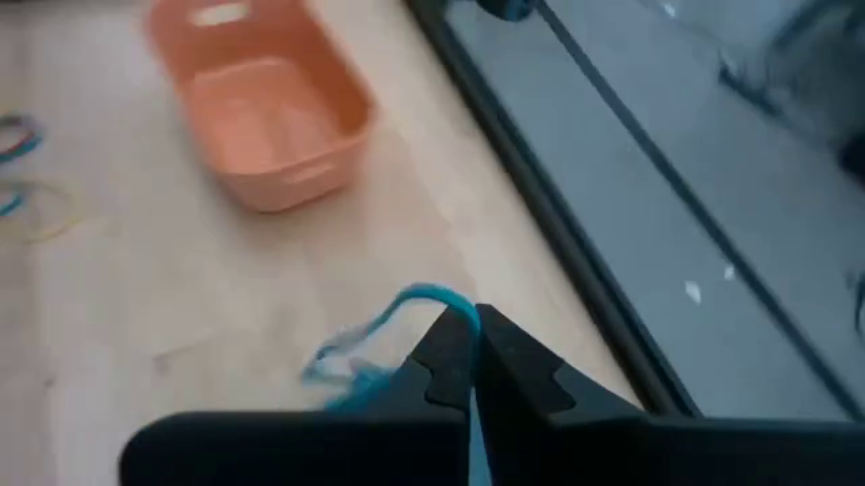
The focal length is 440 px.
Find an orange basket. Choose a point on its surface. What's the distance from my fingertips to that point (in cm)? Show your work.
Where the fingertips would meet: pixel (479, 319), depth ≈ 10.9 cm
Orange basket: pixel (272, 92), depth ≈ 32.1 cm
Forward = object depth − fingertip depth = 32.1 − 10.9 = 21.2 cm
Right of the fingertips ≈ -13.1 cm
Down from the fingertips ≈ -13.0 cm
Straight-line distance = √(forward² + right² + down²) = √(21.2² + (-13.1)² + (-13.0)²) = 28.1 cm
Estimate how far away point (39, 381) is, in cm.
21.8
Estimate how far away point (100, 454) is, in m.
0.208
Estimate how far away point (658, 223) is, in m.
1.425
